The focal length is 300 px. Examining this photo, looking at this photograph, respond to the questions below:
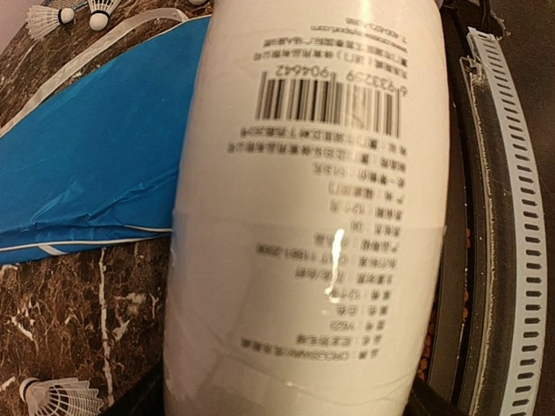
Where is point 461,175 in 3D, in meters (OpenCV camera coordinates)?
(0.149, -0.026, 0.212)

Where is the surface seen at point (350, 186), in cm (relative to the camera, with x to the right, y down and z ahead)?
(1.1, -0.3, 4.6)

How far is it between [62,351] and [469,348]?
31.4cm

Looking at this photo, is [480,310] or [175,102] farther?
[175,102]

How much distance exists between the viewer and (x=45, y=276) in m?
0.21

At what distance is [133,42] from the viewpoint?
29.8 cm

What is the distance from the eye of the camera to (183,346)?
53mm

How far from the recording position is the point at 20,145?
224 millimetres

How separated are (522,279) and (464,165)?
105 mm

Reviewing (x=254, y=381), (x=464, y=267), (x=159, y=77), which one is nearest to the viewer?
(x=254, y=381)

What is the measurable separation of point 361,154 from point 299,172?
0.01 metres

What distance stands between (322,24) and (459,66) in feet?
0.97

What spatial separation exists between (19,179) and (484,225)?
1.329 ft

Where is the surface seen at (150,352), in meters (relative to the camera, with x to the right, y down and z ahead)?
(-0.089, 0.102, 0.184)

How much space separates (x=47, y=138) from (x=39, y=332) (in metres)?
0.18

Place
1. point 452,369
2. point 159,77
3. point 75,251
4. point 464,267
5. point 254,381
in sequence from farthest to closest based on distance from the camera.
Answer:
point 159,77 → point 75,251 → point 464,267 → point 452,369 → point 254,381

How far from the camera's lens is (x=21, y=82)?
0.31 m

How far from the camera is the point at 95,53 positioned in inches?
11.77

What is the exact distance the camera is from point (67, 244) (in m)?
0.21

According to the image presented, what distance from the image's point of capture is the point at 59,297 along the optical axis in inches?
7.90

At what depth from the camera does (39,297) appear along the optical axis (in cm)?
20.1

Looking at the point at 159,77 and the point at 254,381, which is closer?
the point at 254,381

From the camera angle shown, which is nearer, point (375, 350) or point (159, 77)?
point (375, 350)
